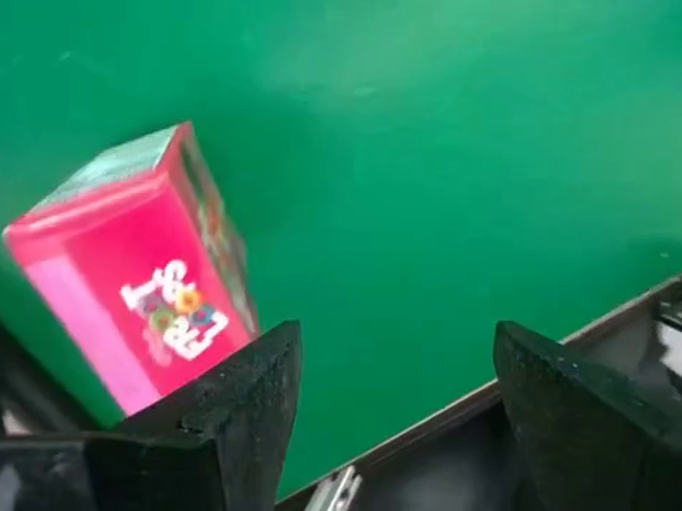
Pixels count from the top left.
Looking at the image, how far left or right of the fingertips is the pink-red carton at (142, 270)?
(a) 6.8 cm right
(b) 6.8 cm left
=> (b) 6.8 cm left
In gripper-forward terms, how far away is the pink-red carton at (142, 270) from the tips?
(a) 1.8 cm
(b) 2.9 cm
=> (a) 1.8 cm
